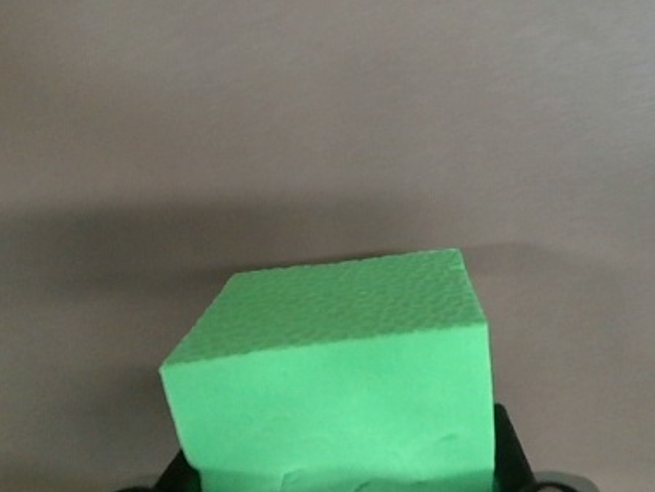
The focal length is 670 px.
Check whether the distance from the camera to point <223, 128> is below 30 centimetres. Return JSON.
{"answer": true}

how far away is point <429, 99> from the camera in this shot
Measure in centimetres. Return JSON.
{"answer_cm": 20.4}

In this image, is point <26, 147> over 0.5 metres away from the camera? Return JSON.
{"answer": false}

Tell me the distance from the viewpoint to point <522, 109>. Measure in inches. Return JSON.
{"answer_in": 7.9}

